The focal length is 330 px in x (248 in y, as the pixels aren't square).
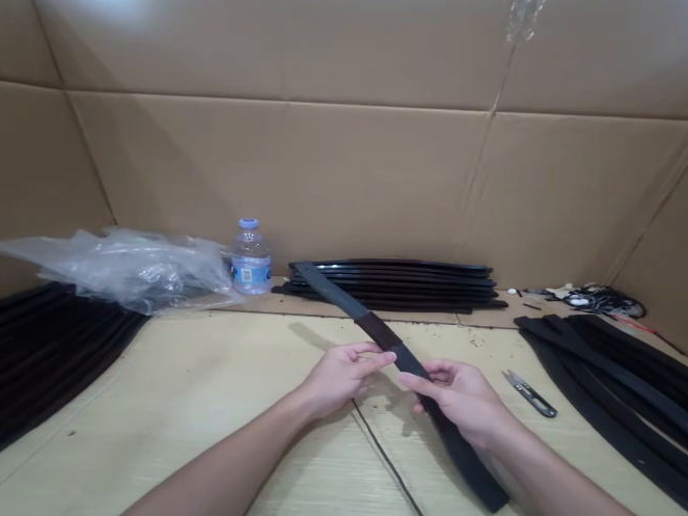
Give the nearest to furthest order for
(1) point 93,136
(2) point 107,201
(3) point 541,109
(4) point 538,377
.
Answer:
(4) point 538,377, (3) point 541,109, (1) point 93,136, (2) point 107,201

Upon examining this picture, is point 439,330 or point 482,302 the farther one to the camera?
point 482,302

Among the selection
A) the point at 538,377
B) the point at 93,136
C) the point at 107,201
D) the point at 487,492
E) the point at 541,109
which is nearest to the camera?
the point at 487,492

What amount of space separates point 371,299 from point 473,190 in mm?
333

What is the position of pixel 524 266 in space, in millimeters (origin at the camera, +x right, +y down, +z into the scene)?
(394, 26, 693)

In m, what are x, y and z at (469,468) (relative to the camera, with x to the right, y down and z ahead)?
(0.120, 0.267, 0.290)

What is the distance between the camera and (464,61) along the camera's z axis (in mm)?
514

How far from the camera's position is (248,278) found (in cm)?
64.8

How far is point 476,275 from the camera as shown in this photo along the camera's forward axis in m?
0.656

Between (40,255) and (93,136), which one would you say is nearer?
(40,255)

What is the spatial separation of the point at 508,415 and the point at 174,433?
0.353 meters

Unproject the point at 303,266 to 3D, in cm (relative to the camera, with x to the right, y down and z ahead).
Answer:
(-5.6, 1.7, 46.8)

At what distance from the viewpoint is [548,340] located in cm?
52.2

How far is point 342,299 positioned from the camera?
0.413 m

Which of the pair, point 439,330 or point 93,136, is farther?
point 93,136

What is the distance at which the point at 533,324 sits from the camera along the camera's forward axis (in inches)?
22.40

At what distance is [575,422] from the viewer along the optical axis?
368 millimetres

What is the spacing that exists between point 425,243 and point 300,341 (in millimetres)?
367

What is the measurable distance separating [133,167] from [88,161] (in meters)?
0.082

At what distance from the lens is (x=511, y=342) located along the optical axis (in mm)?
530

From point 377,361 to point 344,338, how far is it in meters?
0.177

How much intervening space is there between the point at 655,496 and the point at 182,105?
3.013 ft

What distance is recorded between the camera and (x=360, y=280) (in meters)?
0.625
